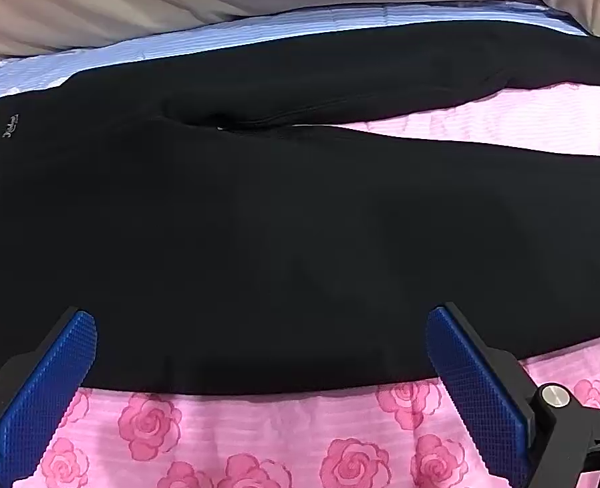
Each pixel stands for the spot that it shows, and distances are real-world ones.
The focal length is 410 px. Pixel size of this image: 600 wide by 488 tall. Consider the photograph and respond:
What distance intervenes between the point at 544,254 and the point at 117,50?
576mm

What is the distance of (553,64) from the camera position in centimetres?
40.0

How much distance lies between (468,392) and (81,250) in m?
0.264

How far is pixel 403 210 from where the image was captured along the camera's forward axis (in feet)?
0.931

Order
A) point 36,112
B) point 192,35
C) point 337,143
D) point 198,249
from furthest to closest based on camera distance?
point 192,35 > point 36,112 > point 337,143 > point 198,249

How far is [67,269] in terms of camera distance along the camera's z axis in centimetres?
25.8

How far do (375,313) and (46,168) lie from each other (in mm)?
294

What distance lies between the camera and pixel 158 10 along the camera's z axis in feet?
1.573

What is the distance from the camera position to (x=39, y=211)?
11.15 inches

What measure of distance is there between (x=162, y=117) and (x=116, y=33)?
29.5 cm

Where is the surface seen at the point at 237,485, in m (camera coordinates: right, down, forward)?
(-0.028, 0.124, 0.183)

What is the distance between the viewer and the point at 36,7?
17.13 inches

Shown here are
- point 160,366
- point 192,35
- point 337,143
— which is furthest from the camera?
point 192,35

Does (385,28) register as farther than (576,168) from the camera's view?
Yes

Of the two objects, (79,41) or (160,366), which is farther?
(79,41)

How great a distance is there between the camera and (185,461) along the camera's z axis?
7.48 inches

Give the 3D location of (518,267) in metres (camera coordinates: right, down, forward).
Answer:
(0.146, 0.019, 0.250)

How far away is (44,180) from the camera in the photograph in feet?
0.989

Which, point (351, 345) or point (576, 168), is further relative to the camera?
point (576, 168)

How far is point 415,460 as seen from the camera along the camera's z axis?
18.7 centimetres

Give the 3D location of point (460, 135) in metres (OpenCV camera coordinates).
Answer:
(0.147, -0.094, 0.348)

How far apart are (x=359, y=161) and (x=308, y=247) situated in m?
0.089

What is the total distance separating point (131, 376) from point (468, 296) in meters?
0.205
